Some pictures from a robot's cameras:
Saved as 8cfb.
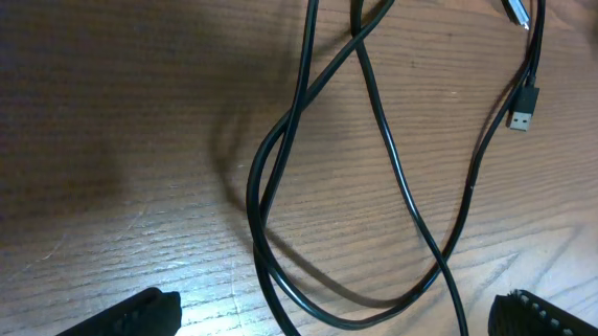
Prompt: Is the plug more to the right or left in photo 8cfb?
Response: right

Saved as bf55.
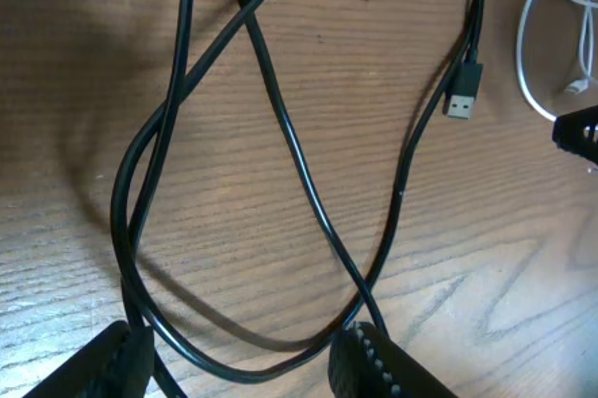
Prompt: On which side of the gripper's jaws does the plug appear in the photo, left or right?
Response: right

